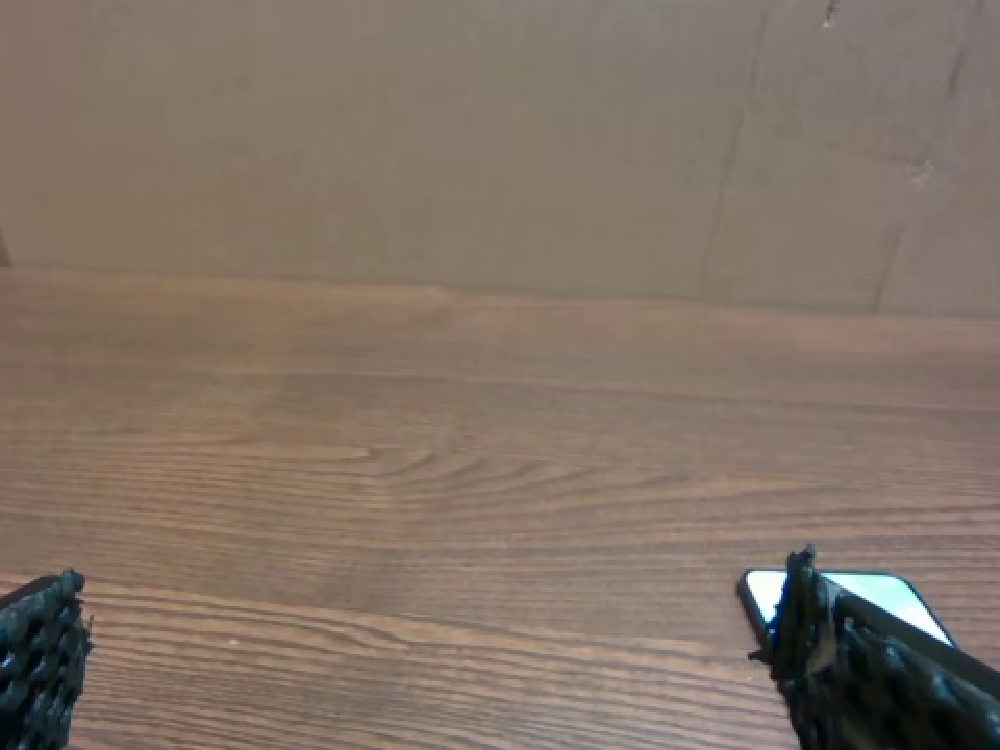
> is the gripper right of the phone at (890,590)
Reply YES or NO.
NO
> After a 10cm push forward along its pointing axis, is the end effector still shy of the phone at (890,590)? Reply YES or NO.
YES
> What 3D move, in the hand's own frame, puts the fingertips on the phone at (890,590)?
21.6cm to the right / 14.6cm down / 15.7cm forward
